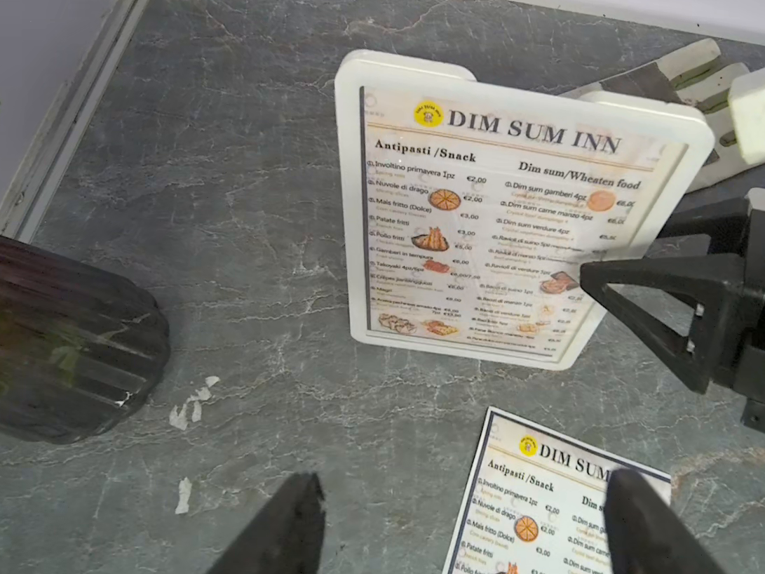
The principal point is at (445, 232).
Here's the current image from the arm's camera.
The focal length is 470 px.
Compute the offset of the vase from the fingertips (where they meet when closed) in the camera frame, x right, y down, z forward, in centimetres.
[-23.1, 0.0, 14.8]
